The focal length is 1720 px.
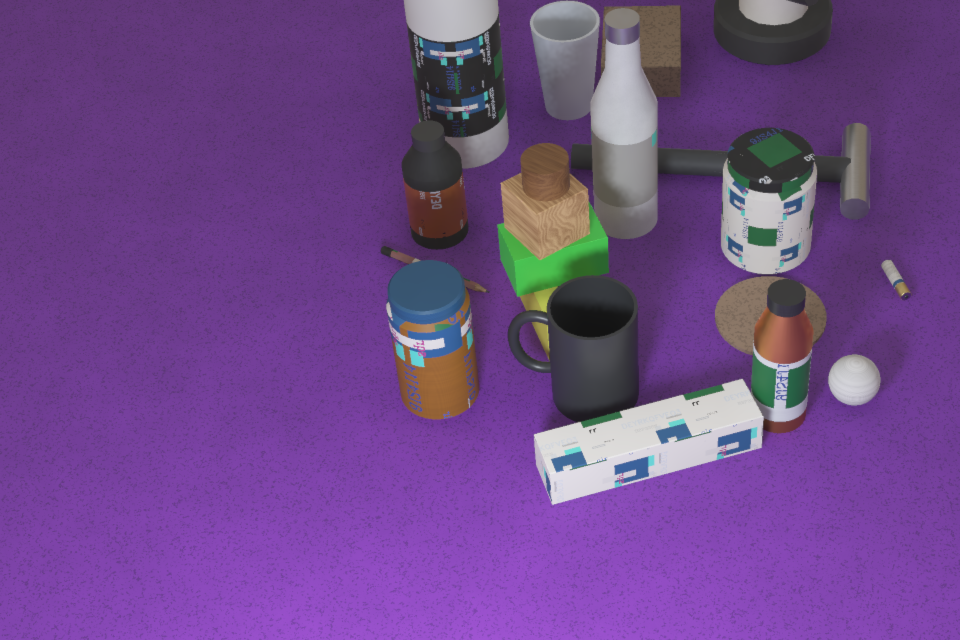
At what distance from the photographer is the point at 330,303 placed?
158.6cm

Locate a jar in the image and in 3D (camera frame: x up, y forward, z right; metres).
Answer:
(768, 200), at (0.104, 1.499, 0.252)

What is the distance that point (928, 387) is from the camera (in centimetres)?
146.0

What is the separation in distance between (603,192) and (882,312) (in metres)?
0.275

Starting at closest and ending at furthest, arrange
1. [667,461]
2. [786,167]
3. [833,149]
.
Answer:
[667,461], [786,167], [833,149]

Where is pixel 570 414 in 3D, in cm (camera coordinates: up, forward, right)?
(-8.0, 146.1, 7.7)

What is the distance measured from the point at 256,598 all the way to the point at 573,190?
42.7 centimetres

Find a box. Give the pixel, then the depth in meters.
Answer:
(648, 441), 1.389 meters

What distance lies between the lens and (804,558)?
134.7cm

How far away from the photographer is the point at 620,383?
143.0 centimetres

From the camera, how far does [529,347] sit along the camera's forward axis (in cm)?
152.8

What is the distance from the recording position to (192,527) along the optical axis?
55.69 inches

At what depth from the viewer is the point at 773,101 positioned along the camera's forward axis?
1742 millimetres

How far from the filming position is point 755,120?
5.654ft

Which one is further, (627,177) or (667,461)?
(627,177)

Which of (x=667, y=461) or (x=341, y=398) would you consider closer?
(x=667, y=461)

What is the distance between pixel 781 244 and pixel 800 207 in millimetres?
41

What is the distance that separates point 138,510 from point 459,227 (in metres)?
0.407

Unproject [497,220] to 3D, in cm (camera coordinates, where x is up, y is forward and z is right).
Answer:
(9.6, 164.8, 1.7)
